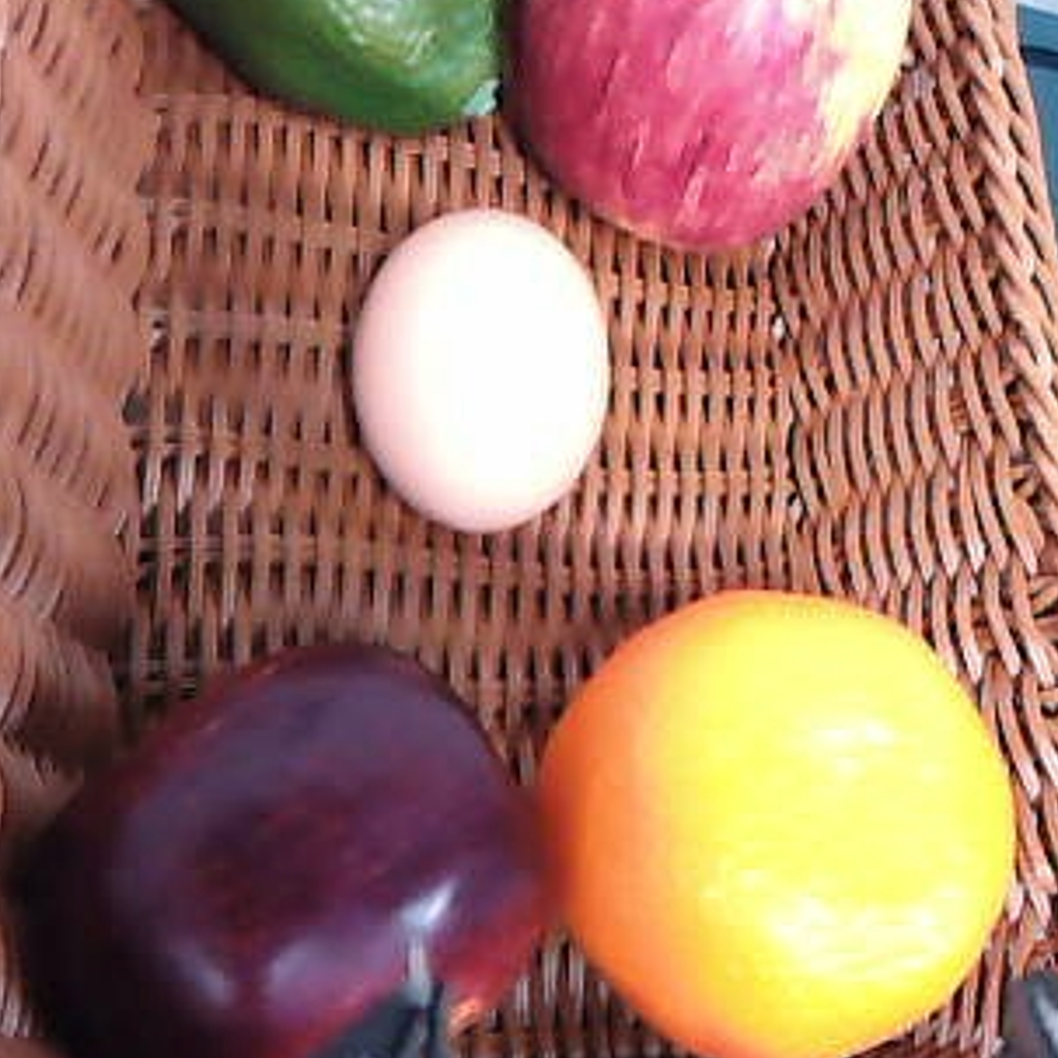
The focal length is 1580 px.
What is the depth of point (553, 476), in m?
0.275
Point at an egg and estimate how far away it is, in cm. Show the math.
Position in the image: (476, 350)
Endpoints: (480, 211), (480, 532)
Apparent size = 532 - 211 = 321 px
True size ≈ 5.6 cm
Distance from the camera = focal length × true size / apparent size = 1580 × 5.6 / 321 = 27.6 cm
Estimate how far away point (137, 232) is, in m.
0.281
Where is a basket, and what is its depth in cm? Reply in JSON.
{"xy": [127, 497], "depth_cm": 26.7}
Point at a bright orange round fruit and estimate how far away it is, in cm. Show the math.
Position in the image: (780, 804)
Endpoints: (616, 653), (942, 998)
Apparent size = √((942 - 616)² + (998 - 653)²) = 475 px
True size ≈ 7.4 cm
Distance from the camera = focal length × true size / apparent size = 1580 × 7.4 / 475 = 24.6 cm
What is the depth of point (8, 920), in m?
0.209
